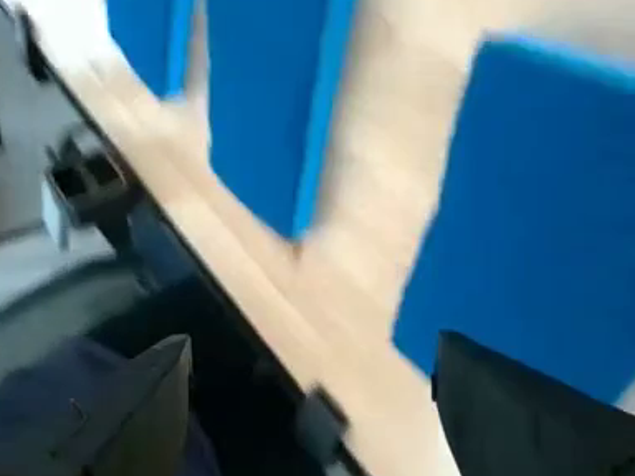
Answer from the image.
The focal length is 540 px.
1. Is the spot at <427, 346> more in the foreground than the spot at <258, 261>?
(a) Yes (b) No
a
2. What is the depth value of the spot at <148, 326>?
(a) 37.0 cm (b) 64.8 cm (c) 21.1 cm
b
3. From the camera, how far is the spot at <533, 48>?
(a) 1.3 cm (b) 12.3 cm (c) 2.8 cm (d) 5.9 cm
b
